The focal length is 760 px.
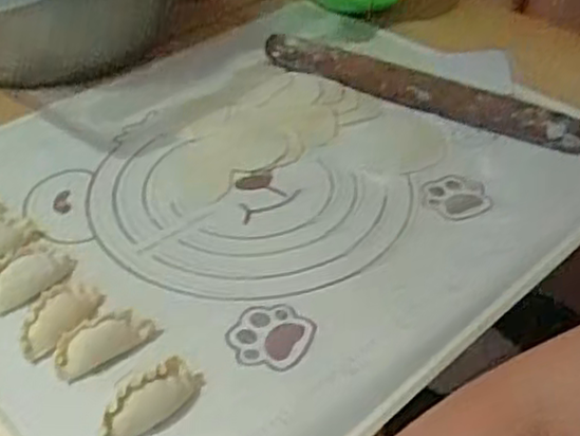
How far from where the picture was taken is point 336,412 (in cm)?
40.9

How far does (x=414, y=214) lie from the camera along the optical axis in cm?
53.6

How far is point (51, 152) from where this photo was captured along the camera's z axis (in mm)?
573

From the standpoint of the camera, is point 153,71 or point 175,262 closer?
point 175,262

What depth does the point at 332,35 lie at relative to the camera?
770 mm

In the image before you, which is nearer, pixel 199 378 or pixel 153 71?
pixel 199 378

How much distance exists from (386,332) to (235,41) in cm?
37.0

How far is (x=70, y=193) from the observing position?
55.7 centimetres

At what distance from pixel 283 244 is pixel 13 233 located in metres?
0.181

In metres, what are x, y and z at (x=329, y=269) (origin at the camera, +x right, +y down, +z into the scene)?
(0.025, 0.033, 0.493)

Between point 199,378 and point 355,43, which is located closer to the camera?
point 199,378

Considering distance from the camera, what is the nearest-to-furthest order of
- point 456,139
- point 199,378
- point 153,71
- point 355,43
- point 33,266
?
point 199,378
point 33,266
point 456,139
point 153,71
point 355,43

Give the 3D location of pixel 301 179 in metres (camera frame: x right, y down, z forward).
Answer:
(0.009, -0.029, 0.569)

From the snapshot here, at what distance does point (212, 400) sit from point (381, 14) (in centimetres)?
51.7

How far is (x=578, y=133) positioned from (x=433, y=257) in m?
0.173

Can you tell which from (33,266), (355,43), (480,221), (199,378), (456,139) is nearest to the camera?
(199,378)

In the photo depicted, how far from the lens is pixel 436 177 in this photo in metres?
0.569

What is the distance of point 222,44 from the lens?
708mm

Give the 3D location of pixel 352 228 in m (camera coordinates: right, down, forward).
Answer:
(0.043, 0.007, 0.523)

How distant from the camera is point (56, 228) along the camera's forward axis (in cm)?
52.3

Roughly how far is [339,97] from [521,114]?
5.83 inches

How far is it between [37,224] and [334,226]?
201 mm

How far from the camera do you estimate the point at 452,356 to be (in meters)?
0.444
